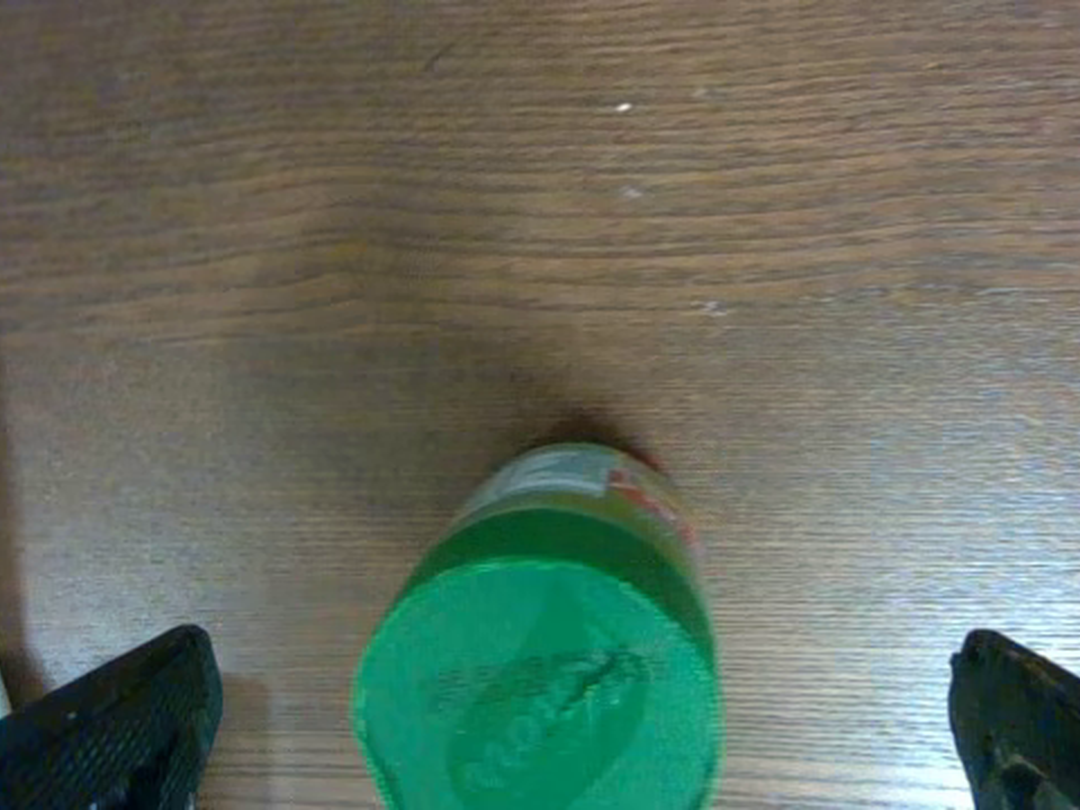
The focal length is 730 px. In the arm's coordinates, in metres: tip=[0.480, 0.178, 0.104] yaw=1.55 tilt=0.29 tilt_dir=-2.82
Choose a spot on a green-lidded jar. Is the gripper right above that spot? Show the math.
Green-lidded jar: at (541, 707)
Going straight down, the gripper lands at: (591, 588)
Error right in the picture ≈ -0.009 m
Error up in the picture ≈ -0.021 m
Picture right, in the arm's axes = (cos(yaw), sin(yaw)) = (cos(1.55), sin(1.55)) = (0.021, 1.000)
Picture up, in the arm's axes = (-sin(yaw), cos(yaw)) = (-1.000, 0.021)
Move = error right * picture right + error up * picture up = -0.009 * (0.021, 1.000) + (-0.021) * (-1.000, 0.021) = (0.021, -0.009) m
Goal = tip + move = (0.480, 0.178) + (0.021, -0.009) = (0.501, 0.169) m
Distance to move = sqrt(0.021^2 + (-0.009)^2) = 0.023 m
Lined up (within 0.02 m)? 0.023 >= 0.02, so no
